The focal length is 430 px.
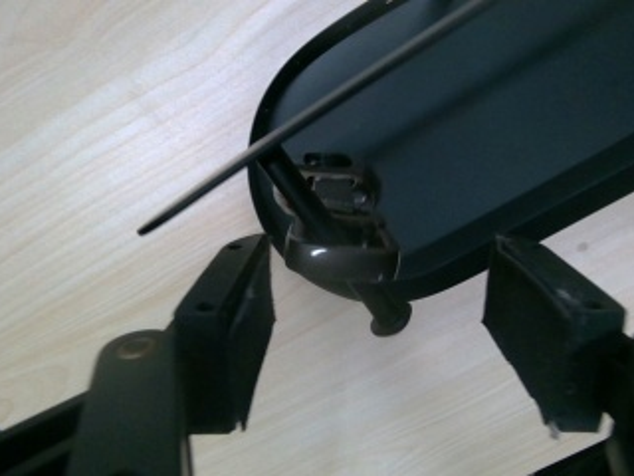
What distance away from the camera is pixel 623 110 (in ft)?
0.778

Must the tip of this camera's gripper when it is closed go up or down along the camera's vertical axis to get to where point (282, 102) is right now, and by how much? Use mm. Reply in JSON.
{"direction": "up", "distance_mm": 83}

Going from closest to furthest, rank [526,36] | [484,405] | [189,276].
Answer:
[526,36] → [189,276] → [484,405]

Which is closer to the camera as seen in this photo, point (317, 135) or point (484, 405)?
point (317, 135)

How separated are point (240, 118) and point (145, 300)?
130 mm

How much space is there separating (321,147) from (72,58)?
0.469ft

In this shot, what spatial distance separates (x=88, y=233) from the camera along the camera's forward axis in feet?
0.875

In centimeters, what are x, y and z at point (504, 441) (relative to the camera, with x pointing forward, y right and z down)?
(30.7, 13.7, 14.9)

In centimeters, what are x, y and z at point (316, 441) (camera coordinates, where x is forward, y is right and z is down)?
(30.9, -0.1, 14.6)

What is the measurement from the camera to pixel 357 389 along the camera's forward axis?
29.6 centimetres

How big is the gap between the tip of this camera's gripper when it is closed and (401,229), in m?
0.153

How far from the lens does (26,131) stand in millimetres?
250

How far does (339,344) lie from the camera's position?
28.6 centimetres

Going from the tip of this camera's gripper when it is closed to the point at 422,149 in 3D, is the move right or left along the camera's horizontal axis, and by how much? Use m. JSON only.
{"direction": "right", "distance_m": 0.046}

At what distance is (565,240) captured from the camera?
0.860 feet

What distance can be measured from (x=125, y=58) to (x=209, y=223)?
0.327ft

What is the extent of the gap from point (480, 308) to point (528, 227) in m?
0.061

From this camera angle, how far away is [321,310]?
279mm

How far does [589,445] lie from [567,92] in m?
0.258

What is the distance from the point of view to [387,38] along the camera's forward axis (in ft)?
0.750

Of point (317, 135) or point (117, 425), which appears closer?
point (117, 425)

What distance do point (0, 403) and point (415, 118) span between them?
0.332 meters

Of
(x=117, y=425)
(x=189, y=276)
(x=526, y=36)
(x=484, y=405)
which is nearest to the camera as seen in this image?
(x=117, y=425)

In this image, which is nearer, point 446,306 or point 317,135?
point 317,135

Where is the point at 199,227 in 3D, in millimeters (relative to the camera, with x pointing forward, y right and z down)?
(264, -71, -7)

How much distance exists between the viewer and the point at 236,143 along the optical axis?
0.819 feet

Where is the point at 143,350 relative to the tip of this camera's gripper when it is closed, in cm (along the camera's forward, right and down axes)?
(-4.4, -4.3, 1.0)
